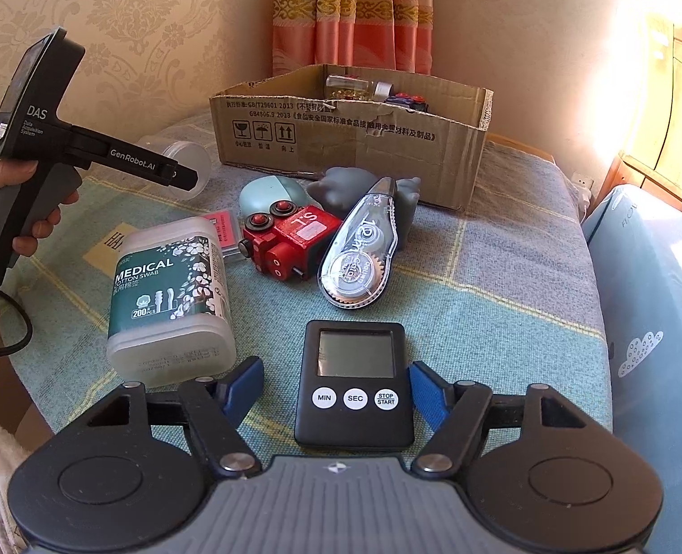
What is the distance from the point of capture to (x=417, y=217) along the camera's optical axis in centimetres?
26.6

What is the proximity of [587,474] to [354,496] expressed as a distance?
46 millimetres

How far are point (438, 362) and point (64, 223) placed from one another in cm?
36.9

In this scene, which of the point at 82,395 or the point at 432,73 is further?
the point at 432,73

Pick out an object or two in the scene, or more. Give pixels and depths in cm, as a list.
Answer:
- black digital timer (355, 384): 15.0 cm
- cotton swab tub (169, 294): 14.2 cm

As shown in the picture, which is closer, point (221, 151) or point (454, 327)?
point (454, 327)

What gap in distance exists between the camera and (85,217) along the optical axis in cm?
26.5

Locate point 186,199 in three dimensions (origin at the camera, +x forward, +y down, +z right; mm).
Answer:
(278, -72, -141)

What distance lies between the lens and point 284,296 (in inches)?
7.89

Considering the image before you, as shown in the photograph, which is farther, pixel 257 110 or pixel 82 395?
pixel 257 110

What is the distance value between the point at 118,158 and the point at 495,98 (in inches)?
44.12

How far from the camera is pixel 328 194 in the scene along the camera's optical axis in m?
0.216

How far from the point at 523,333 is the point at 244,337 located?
0.552 feet

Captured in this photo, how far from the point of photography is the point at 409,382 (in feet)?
0.489

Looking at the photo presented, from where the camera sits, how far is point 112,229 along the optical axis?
0.828ft

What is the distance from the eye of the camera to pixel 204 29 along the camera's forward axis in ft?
1.378

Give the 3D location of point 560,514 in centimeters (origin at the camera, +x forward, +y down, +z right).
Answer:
(3.6, 3.9, 3.7)

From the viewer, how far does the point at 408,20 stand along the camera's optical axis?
0.637m
